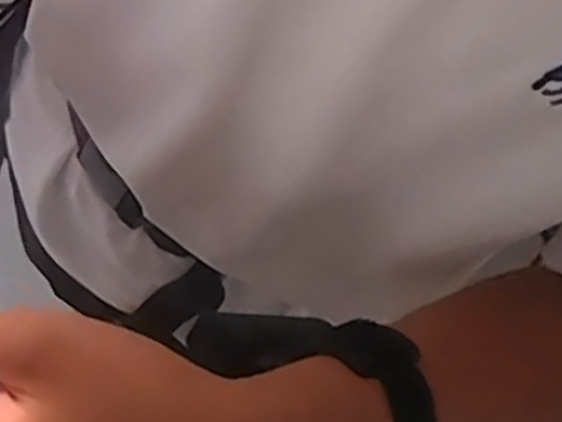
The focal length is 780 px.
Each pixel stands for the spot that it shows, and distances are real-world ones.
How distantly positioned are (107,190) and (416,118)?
21.4 cm

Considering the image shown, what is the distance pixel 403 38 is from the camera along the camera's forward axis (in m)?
0.247

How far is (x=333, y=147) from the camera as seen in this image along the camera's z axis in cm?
30.8

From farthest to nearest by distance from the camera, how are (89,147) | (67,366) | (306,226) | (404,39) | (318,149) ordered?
(89,147)
(306,226)
(318,149)
(404,39)
(67,366)

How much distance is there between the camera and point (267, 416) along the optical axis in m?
0.252

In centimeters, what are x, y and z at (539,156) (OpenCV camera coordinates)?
(7.6, -1.5, 26.2)

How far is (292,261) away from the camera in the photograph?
406mm

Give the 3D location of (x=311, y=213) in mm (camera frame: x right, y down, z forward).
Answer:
(12, 2, 359)

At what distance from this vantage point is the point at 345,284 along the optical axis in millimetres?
413

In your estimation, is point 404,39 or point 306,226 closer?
point 404,39

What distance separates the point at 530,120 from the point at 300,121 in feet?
0.265

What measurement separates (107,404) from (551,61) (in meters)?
0.153

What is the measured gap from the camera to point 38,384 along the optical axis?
21.4 cm

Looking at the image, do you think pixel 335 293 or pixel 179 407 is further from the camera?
pixel 335 293

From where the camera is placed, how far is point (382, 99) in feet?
0.898

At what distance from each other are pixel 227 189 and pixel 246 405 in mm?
134

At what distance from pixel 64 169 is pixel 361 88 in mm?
250

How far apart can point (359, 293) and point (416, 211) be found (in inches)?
4.16

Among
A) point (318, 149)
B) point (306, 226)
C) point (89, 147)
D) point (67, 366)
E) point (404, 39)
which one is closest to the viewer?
point (67, 366)

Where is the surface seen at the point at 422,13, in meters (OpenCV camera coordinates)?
(0.037, -0.054, 0.237)

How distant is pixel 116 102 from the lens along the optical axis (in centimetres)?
36.3

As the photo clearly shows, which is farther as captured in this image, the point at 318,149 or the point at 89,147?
the point at 89,147

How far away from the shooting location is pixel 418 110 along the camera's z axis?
27.1 cm
